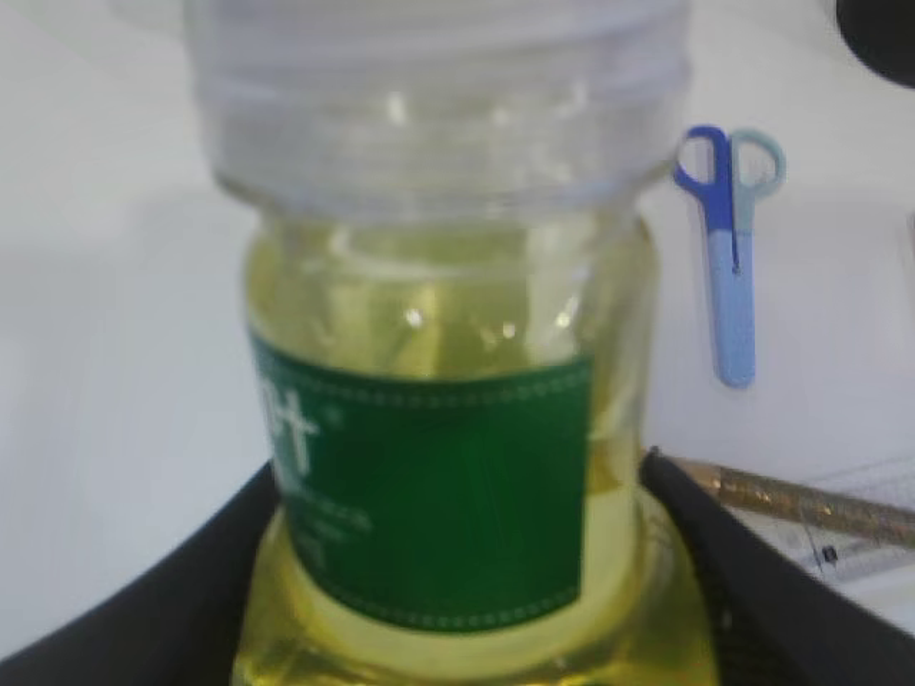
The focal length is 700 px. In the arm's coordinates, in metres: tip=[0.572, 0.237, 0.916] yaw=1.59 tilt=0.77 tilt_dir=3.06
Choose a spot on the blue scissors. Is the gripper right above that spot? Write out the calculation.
Blue scissors: pixel (729, 200)
Spot straight below the gripper: (423, 566)
Error right in the image ≈ 0.132 m
Error up in the image ≈ 0.158 m
Image right, in the arm's axes = (cos(yaw), sin(yaw)) = (cos(1.59), sin(1.59)) = (-0.019, 1.000)
Image up, in the arm's axes = (-sin(yaw), cos(yaw)) = (-1.000, -0.019)
Move = error right × image right + error up × image up = 0.132 × (-0.019, 1.000) + 0.158 × (-1.000, -0.019) = (-0.161, 0.129) m
New position = tip + move = (0.572, 0.237) + (-0.161, 0.129) = (0.411, 0.366) m
Length of the move = √((-0.161)² + 0.129²) = 0.206 m
Lined up (within 0.02 m)? 0.206 ≥ 0.02, so no
